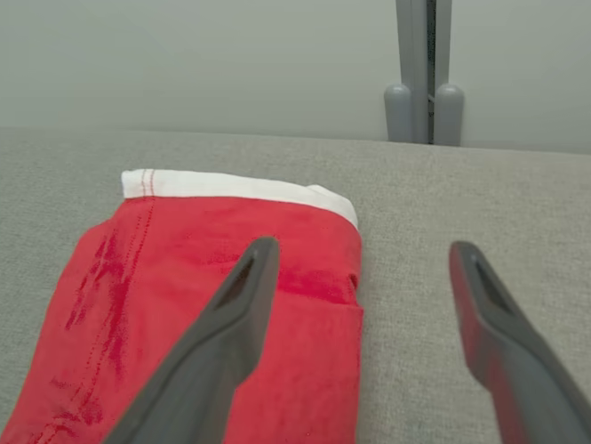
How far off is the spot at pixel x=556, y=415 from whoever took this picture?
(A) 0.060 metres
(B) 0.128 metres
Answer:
A
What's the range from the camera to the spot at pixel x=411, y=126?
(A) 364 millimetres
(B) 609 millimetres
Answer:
B
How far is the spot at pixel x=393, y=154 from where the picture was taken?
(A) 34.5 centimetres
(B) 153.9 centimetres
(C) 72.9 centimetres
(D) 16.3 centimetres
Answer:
A
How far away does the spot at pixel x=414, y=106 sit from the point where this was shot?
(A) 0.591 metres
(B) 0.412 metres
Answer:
A
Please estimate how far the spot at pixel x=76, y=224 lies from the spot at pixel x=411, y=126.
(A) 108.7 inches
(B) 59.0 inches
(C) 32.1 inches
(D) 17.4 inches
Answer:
D
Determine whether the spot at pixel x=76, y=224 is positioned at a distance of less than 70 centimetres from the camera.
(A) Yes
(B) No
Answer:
A
